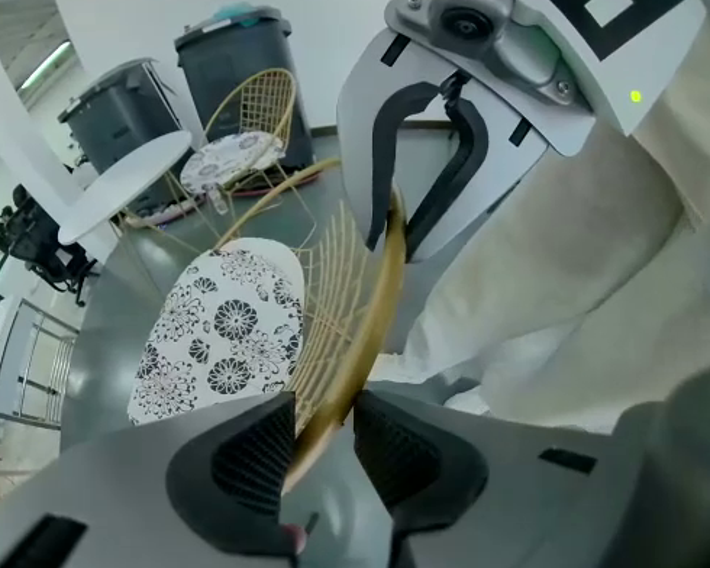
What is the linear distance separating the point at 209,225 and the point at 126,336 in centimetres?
89.5

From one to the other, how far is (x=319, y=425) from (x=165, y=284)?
1.43 meters

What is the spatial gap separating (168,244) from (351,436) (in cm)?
165.6

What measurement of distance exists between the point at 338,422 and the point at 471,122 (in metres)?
0.16

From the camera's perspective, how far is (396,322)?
3.014 ft

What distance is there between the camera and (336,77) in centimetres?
126.4

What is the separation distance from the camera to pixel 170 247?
1211 mm

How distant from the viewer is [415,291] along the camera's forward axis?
39.14 inches

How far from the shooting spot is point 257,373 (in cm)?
33.2

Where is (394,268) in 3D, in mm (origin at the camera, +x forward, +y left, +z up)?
(117, -21, 8)

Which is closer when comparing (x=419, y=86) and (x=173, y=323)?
(x=419, y=86)

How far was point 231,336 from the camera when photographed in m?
0.37

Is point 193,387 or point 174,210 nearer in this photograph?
point 193,387

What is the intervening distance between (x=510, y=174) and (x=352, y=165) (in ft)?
0.26

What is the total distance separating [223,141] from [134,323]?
1.10 metres

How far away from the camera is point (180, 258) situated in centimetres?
114.5

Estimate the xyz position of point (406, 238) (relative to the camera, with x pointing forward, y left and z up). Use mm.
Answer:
(128, -31, 27)

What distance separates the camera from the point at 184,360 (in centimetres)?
32.7

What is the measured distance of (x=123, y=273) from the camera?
108.3 centimetres

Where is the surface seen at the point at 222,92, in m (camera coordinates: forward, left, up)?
(0.867, 0.726, 1.116)

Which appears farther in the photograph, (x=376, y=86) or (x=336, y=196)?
(x=336, y=196)

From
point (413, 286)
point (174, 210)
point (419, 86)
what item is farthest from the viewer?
point (174, 210)

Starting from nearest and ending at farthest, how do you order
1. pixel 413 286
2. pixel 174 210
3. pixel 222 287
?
pixel 222 287 → pixel 413 286 → pixel 174 210
